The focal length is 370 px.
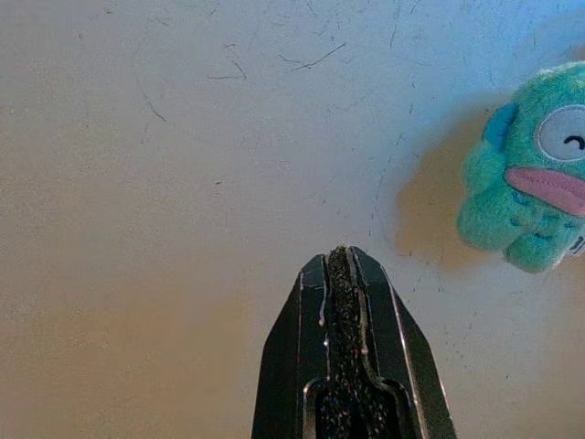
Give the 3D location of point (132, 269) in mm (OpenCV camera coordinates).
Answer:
(-102, 32, 234)

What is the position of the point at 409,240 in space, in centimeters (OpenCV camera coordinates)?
(7.0, 1.3, 22.6)

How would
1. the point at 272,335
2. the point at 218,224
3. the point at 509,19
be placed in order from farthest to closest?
the point at 218,224, the point at 509,19, the point at 272,335

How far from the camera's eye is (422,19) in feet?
0.56

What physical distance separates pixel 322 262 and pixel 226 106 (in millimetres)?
119

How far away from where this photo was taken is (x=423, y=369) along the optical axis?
0.229ft

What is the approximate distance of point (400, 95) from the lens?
18.6cm

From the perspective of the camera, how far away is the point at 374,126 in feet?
0.64

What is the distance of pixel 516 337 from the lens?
0.27 m

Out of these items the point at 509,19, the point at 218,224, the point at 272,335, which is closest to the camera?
the point at 272,335

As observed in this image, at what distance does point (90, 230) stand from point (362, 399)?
206 mm

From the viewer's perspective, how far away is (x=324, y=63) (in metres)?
0.18

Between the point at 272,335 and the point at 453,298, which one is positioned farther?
the point at 453,298

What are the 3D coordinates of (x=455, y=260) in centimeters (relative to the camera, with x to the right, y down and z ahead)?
(10.0, 2.6, 23.2)

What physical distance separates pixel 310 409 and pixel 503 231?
16.2 centimetres

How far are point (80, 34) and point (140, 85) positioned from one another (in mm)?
32

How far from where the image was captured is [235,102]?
187mm

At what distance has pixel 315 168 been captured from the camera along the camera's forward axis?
205 mm

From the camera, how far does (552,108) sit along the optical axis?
0.548ft

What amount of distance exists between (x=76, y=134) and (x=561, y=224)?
0.25 meters

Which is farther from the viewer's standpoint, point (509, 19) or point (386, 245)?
point (386, 245)

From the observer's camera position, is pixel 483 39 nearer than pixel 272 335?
No

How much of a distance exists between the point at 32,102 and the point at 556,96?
0.819ft
